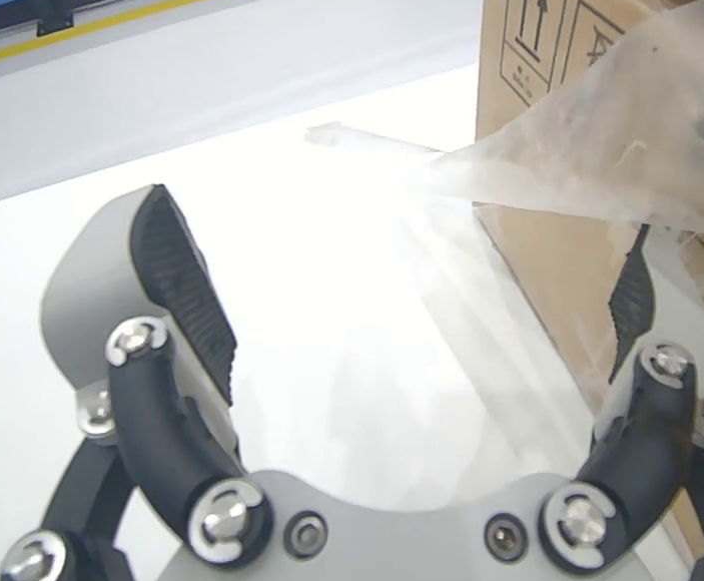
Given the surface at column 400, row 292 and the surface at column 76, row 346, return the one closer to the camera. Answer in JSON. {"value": "surface at column 76, row 346"}
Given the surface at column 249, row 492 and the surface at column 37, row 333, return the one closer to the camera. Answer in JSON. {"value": "surface at column 249, row 492"}
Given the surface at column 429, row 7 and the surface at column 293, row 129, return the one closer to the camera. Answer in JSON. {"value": "surface at column 293, row 129"}
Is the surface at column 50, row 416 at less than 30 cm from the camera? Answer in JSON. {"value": true}
